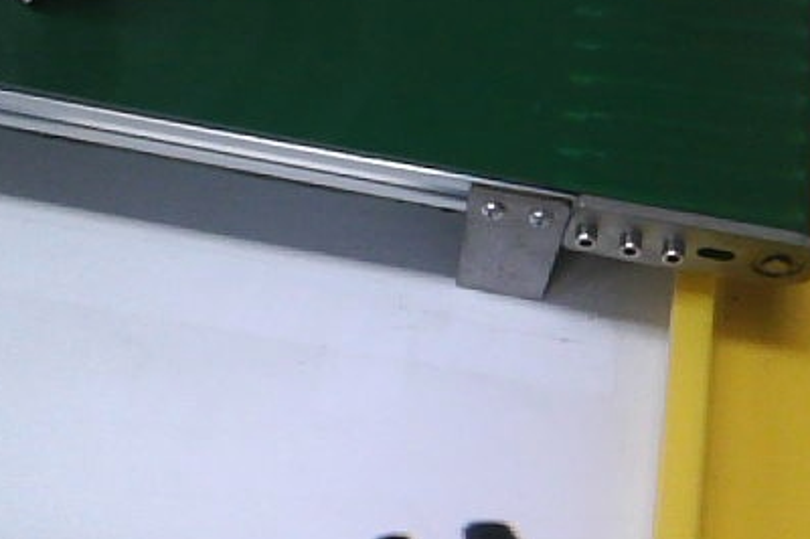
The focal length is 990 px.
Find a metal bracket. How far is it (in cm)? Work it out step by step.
Pixel: (513, 225)
Edges: (464, 233), (558, 248)
Size in pixels = sqrt((558 - 464)**2 + (248 - 233)**2) = 95 px
Real size ~ 3.2 cm
Distance from the camera = focal length * real size / size in pixels = 990 * 3.2 / 95 = 33.3 cm
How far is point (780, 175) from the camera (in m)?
0.322
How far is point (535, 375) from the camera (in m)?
0.366
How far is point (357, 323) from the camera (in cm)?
37.2
